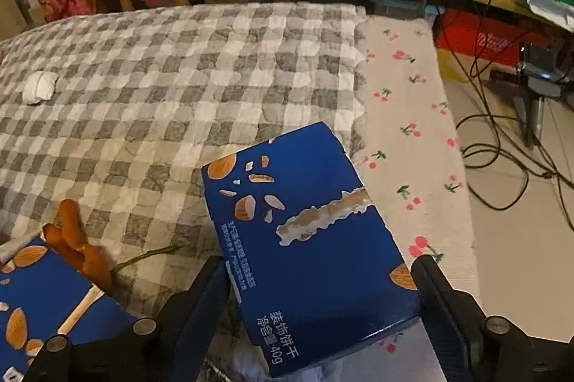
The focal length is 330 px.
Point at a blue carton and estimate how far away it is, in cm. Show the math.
Pixel: (320, 279)
Edges: (230, 277), (380, 217)
Size in the image = √((380 − 230)² + (277 − 217)²) = 162 px
Real size ≈ 5.7 cm
Depth = focal length × real size ÷ size in the image = 330 × 5.7 ÷ 162 = 11.6 cm
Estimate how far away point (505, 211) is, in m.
0.503
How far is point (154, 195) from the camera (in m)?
0.166
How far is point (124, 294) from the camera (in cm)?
13.6
